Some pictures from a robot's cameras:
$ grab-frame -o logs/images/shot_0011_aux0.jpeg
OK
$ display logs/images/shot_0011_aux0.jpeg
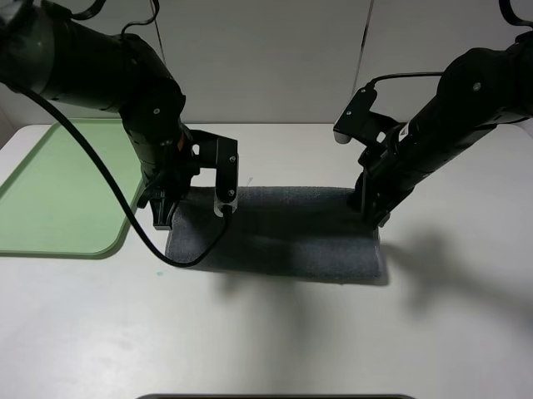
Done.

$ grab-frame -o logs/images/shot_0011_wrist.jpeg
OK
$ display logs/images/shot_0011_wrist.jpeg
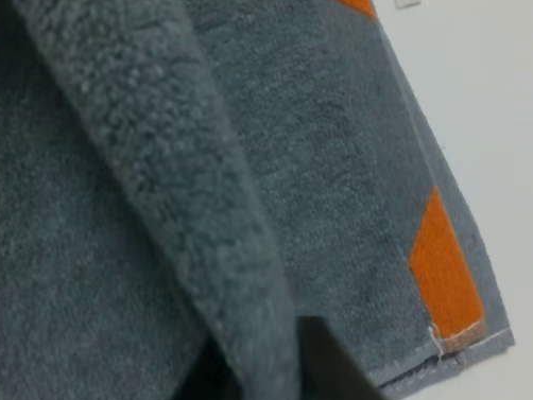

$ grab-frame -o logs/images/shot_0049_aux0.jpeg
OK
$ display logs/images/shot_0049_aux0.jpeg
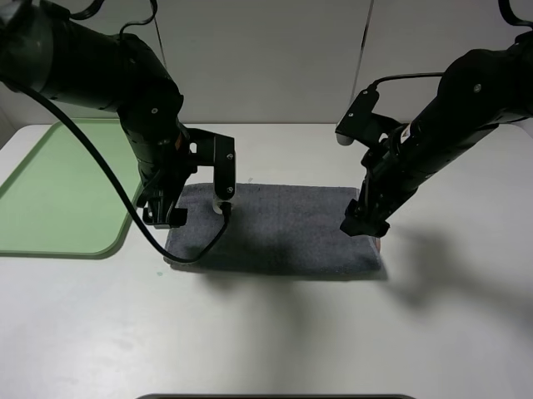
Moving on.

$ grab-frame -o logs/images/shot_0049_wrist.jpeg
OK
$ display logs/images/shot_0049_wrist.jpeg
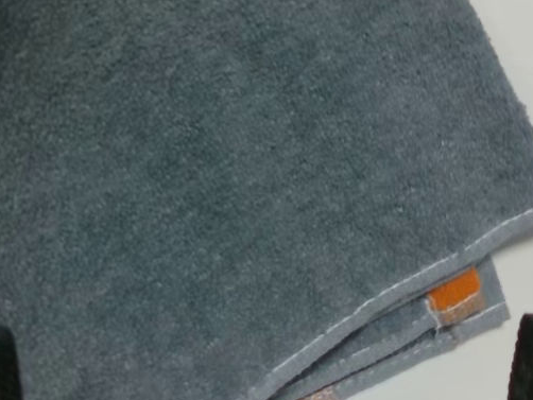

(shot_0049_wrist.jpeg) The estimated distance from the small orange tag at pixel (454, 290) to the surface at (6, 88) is 0.16 m.
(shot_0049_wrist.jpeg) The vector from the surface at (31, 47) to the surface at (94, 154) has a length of 0.04 m.
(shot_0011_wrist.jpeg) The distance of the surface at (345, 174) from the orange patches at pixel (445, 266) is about 0.05 m.
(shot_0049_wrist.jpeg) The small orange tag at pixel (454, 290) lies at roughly 0.22 m from the camera.
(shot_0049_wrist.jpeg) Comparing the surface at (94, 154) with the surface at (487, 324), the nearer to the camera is the surface at (94, 154).
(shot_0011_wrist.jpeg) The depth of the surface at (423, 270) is 0.22 m.
